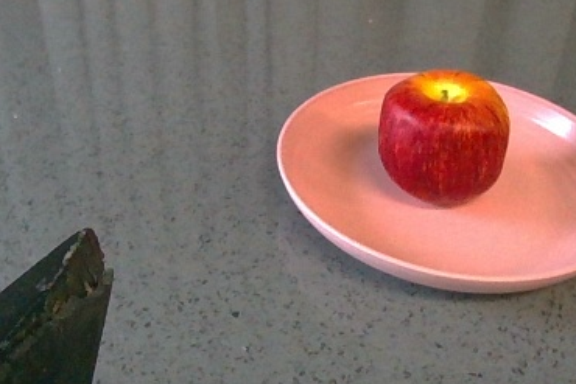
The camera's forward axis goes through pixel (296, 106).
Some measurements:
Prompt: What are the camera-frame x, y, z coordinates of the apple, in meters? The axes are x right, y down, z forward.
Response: [0.073, 0.005, 0.306]

